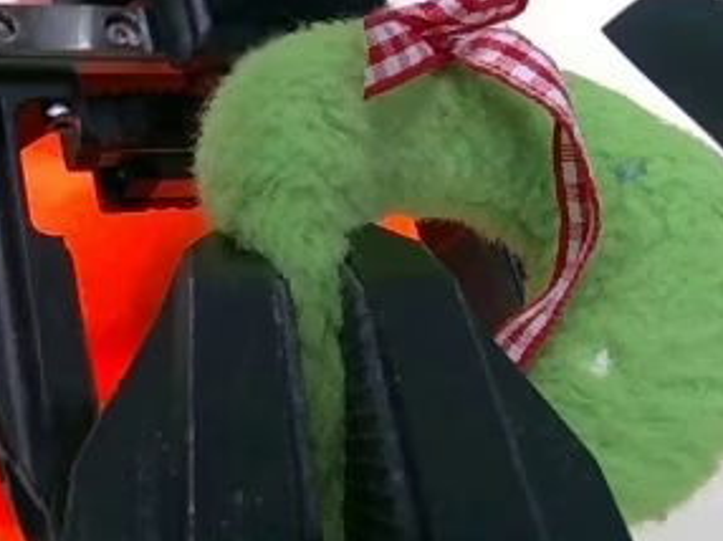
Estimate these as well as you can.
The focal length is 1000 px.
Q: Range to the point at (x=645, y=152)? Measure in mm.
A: About 102 mm
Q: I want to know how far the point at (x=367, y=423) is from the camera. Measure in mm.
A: About 74 mm
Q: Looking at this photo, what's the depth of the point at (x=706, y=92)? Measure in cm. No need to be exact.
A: About 41 cm
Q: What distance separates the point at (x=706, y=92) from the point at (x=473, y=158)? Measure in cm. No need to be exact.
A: About 33 cm
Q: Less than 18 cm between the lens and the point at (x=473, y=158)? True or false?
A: True
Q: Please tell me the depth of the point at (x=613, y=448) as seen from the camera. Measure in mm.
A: About 93 mm
